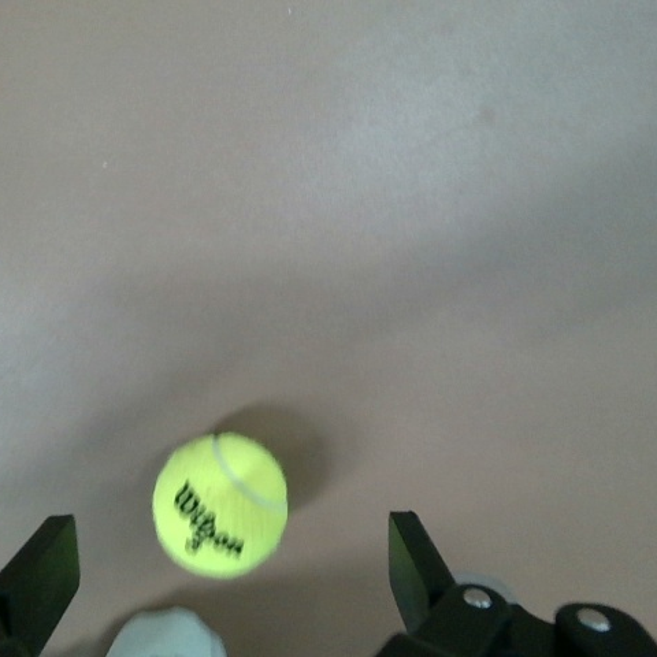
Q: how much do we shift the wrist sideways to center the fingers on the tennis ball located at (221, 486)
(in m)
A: Left 0.011m
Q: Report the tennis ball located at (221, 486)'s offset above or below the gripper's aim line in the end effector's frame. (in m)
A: Down 0.025m
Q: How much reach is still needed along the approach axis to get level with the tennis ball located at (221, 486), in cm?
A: About 8.7cm
